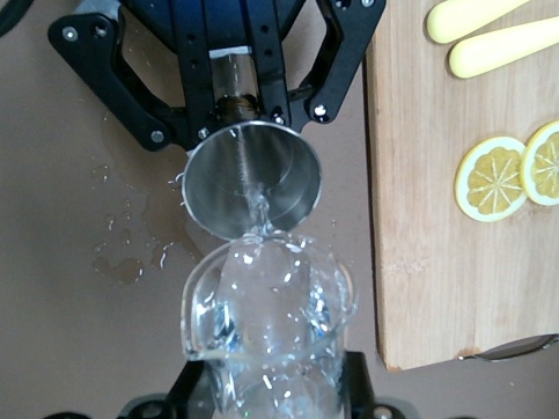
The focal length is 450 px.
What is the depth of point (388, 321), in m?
0.33
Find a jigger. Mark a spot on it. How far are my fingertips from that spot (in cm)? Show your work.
Where the fingertips would meet: at (281, 375), depth ≈ 16.4 cm
Jigger: at (252, 182), depth ≈ 15.5 cm
Forward = object depth - fingertip depth = 15.5 - 16.4 = -0.9 cm
Right of the fingertips ≈ -0.9 cm
Down from the fingertips ≈ -7.0 cm
Distance = √(forward² + right² + down²) = √((-0.9)² + (-0.9)² + (-7.0)²) = 7.1 cm
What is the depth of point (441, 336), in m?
0.34
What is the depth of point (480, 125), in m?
0.28
